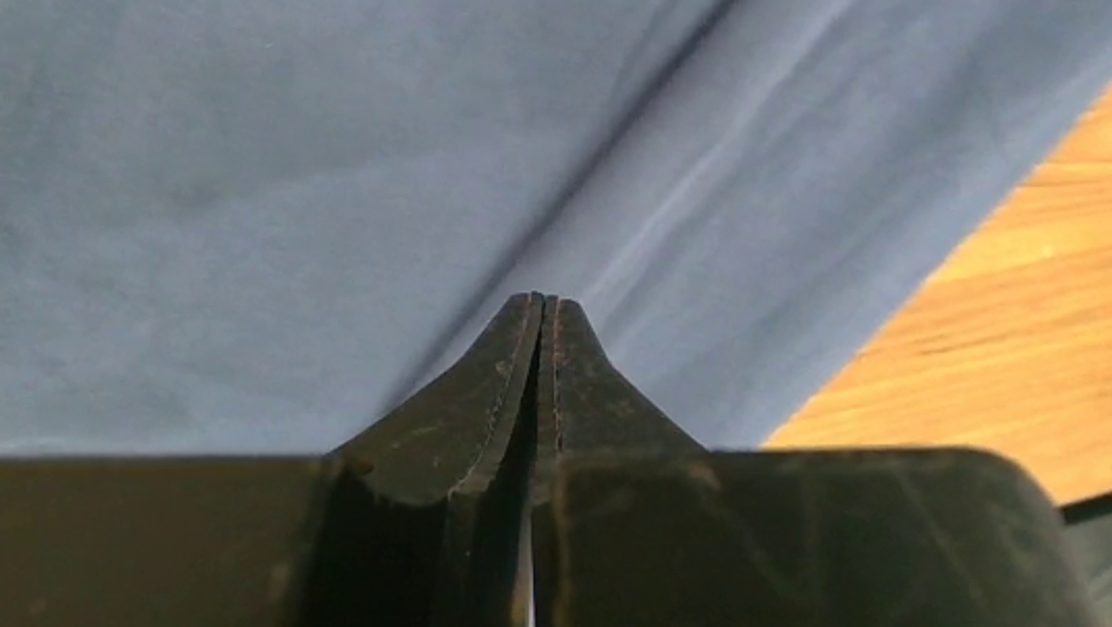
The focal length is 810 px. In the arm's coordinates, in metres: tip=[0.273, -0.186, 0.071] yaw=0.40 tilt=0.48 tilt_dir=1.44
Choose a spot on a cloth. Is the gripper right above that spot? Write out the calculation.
Cloth: pixel (366, 25)
Going straight down, the gripper lands at: (493, 187)
Error right in the picture ≈ -0.026 m
Error up in the picture ≈ 0.042 m
Picture right, in the arm's axes = (cos(yaw), sin(yaw)) = (cos(0.40), sin(0.40)) = (0.921, 0.389)
Picture up, in the arm's axes = (-sin(yaw), cos(yaw)) = (-0.389, 0.921)
Move = error right × picture right + error up × picture up = -0.026 × (0.921, 0.389) + 0.042 × (-0.389, 0.921) = (-0.040, 0.029) m
New position = tip + move = (0.273, -0.186) + (-0.040, 0.029) = (0.233, -0.157) m
Length of the move = √((-0.040)² + 0.029²) = 0.049 m
Lined up (within 0.02 m)? 0.049 ≥ 0.02, so no
